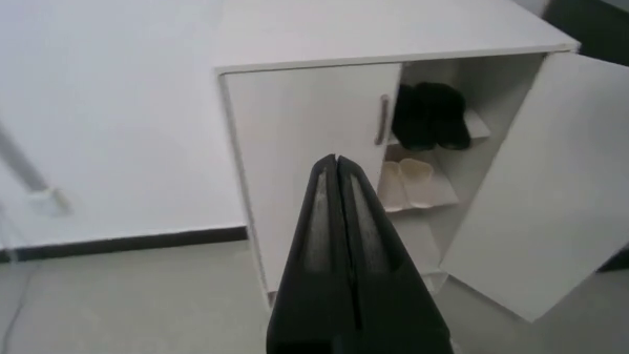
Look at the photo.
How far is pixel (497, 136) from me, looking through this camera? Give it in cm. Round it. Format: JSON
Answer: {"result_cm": 67}
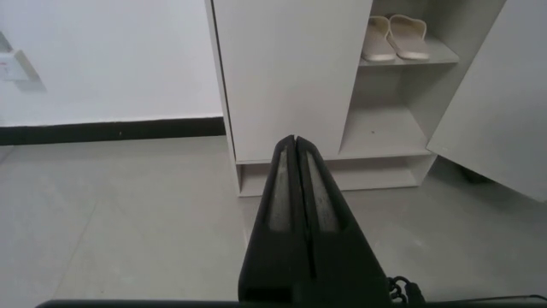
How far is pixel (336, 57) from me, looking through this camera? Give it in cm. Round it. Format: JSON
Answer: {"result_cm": 50}
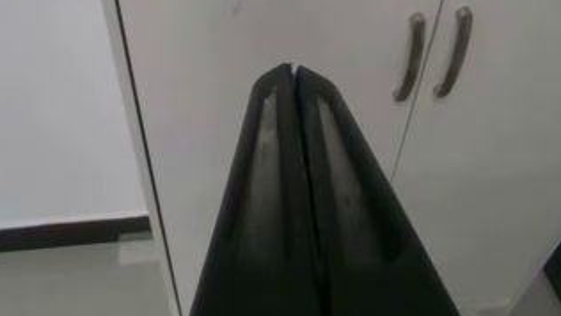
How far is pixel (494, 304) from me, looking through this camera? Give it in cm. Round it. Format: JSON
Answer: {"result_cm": 94}
